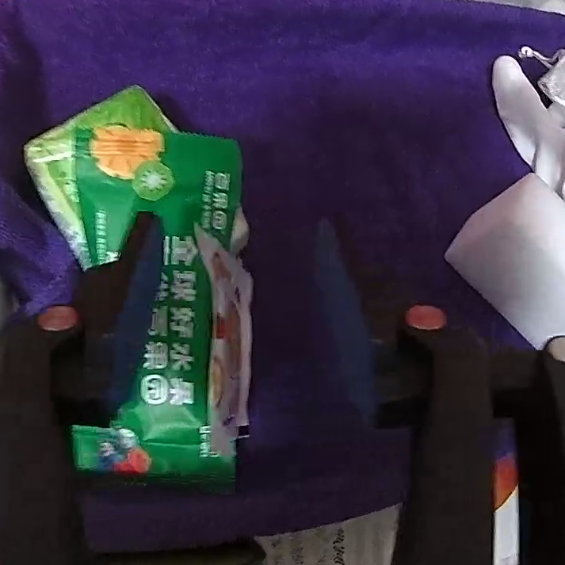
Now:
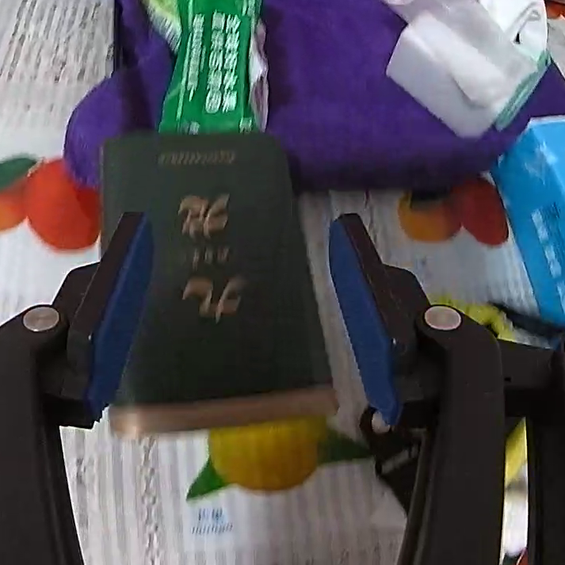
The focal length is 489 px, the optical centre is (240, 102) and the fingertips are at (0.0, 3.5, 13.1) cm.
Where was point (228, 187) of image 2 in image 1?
out of view
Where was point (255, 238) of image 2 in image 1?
out of view
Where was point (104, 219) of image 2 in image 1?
out of view
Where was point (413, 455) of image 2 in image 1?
out of view
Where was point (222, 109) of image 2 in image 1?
[171, 404]
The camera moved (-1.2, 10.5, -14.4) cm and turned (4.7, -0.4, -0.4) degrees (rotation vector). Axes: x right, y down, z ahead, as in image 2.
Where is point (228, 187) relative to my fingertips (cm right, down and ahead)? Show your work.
In image 1: out of view, so can't triangulate
Estimated depth ≈ 18.9 cm
Right of the camera = (x - centre x) * depth / focal length = (228 - 240) * 18.9 / 489 = -0.5 cm
Down from the camera = (y - centre y) * depth / focal length = (187 - 102) * 18.9 / 489 = 3.3 cm
Offset = (right, down, depth) - fingertips = (-0.5, 3.3, 18.9) - (0.0, 3.5, 13.1) = (-0.5, -0.2, 5.8) cm
Would the fingertips close on that exact spot? no
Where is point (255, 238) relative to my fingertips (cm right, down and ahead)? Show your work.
In image 1: out of view, so can't triangulate
Estimated depth ≈ 17.7 cm
Right of the camera ≈ 0.5 cm
Down from the camera ≈ 5.1 cm
Offset = (right, down, depth) - fingertips = (0.5, 5.1, 17.7) - (0.0, 3.5, 13.1) = (0.5, 1.6, 4.6) cm
Would the fingertips close on that exact spot? no
